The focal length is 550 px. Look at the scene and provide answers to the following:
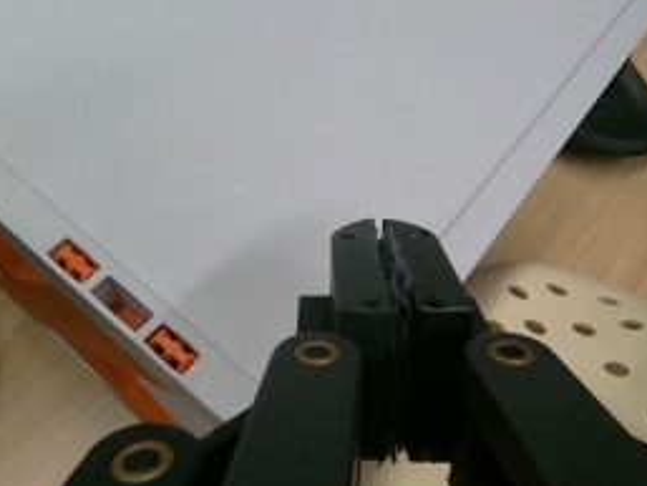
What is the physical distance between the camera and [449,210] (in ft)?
0.416

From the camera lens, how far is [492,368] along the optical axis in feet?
0.224

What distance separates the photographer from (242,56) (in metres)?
0.139

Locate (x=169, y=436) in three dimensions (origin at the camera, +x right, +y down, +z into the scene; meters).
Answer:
(-0.017, 0.022, 0.060)

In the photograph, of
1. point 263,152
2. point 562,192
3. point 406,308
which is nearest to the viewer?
point 406,308

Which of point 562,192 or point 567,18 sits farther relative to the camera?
point 562,192

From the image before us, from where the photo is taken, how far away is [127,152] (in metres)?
0.121

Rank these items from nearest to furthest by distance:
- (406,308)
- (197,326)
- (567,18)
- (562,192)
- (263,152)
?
(406,308)
(197,326)
(263,152)
(567,18)
(562,192)

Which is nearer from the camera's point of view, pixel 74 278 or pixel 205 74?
pixel 74 278

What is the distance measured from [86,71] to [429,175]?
0.084 m

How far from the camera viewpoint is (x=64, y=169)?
116mm

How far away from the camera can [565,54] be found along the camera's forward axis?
6.29 inches

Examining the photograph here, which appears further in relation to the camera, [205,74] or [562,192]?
[562,192]

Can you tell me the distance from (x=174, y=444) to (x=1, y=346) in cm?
24.7

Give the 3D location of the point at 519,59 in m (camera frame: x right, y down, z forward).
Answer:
(0.056, -0.052, 0.156)

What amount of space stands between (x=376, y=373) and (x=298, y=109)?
7.8cm

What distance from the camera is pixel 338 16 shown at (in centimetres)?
15.2

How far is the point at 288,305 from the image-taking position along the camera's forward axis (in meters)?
0.110

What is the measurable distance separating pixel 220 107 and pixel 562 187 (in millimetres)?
299

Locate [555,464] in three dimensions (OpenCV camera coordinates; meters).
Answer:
(0.023, 0.022, 0.053)

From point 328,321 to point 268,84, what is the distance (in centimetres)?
7.3

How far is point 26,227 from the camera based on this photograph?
0.107 meters

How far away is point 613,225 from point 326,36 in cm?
28.6
